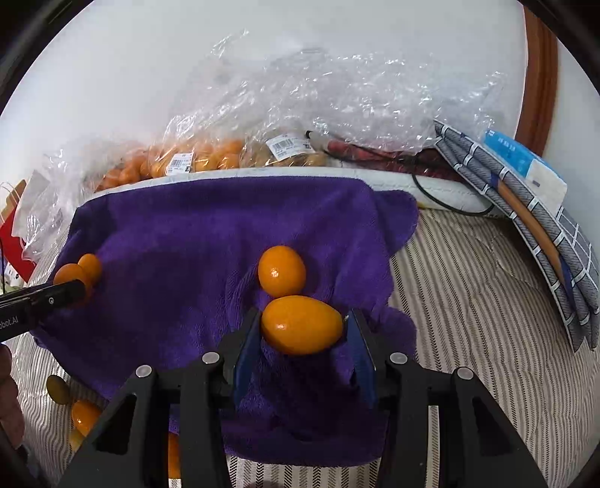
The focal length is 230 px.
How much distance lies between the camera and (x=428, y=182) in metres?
0.21

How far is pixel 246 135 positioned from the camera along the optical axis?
0.29 metres

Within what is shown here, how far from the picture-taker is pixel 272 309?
0.367ft

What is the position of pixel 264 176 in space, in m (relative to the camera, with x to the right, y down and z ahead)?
(-0.037, -0.075, 0.209)

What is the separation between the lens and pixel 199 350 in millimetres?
130

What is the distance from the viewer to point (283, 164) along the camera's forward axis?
0.805 ft

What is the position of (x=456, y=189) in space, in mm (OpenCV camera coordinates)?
(169, -74, 209)

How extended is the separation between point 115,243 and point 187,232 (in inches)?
4.29

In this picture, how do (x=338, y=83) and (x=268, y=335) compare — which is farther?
(x=338, y=83)

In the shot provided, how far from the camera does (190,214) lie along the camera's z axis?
22.3cm

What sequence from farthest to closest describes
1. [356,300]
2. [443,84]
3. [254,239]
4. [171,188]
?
[443,84] > [171,188] > [254,239] > [356,300]

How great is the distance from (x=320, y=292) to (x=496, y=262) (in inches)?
7.41

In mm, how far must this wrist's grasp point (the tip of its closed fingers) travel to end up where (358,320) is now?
36

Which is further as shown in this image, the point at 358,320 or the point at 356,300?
the point at 356,300

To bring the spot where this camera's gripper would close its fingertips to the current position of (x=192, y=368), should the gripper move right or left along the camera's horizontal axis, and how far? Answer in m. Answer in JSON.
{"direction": "left", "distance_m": 0.041}

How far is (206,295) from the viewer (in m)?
0.16

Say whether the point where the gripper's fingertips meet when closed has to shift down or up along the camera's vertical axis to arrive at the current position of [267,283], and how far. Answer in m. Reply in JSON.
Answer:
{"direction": "up", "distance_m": 0.019}

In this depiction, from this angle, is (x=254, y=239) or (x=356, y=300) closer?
(x=356, y=300)

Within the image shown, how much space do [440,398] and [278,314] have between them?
81 mm

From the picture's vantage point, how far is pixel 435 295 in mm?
158

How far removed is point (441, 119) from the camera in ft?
0.82

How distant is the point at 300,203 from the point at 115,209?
0.24 m

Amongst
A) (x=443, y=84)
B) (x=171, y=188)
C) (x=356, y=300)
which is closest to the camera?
(x=356, y=300)

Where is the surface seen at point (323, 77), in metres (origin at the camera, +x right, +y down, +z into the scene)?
(0.026, -0.240, 0.244)

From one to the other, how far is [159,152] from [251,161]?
0.20 m

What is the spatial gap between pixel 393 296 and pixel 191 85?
1.348 ft

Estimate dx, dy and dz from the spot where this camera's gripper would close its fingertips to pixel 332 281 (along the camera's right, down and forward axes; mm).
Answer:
(18, -19, 29)
